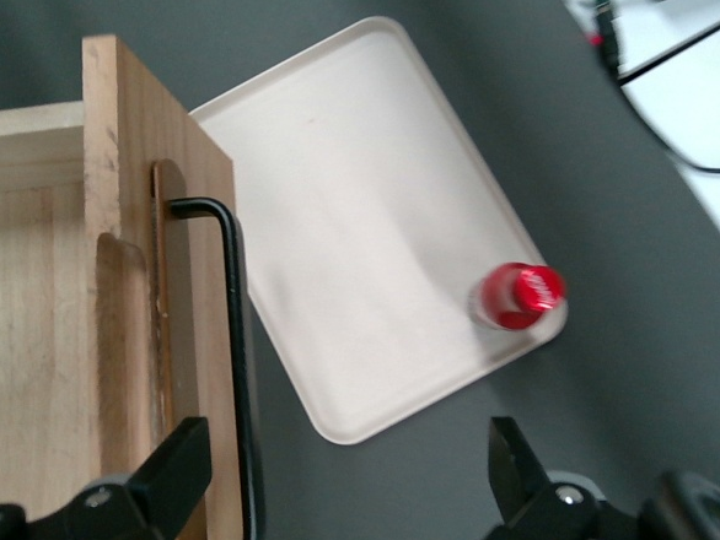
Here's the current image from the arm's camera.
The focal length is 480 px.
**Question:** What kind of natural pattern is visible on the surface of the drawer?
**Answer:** A light wood grain.

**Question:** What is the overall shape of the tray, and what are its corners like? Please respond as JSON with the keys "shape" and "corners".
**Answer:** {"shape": "rectangular", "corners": "rounded"}

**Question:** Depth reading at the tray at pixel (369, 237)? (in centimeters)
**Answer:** 48.2 cm.

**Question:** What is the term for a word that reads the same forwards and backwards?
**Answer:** Such a word is called a palindrome.

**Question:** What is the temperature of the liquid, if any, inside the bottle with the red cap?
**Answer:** It cannot be determined from the photo.

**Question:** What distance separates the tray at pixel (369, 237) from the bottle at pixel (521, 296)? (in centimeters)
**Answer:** 21.9 cm.

